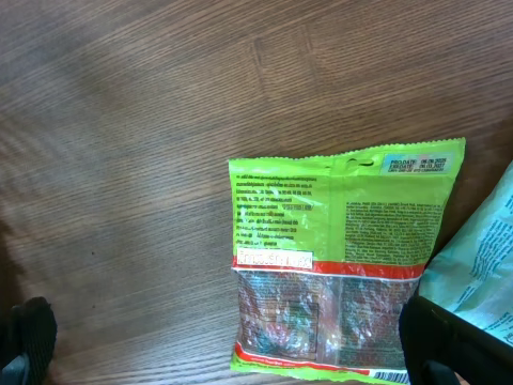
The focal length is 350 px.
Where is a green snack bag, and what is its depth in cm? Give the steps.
Location: (339, 213)
Opposite edges: (233, 262), (426, 260)
Size in the image = √((426 − 233)² + (262 − 260)²) = 193 px
True size ≈ 12.3 cm
Depth = focal length × true size ÷ size in the image = 350 × 12.3 ÷ 193 = 22.3 cm
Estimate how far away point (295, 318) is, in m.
0.232
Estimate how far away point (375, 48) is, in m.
0.230
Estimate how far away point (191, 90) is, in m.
0.249
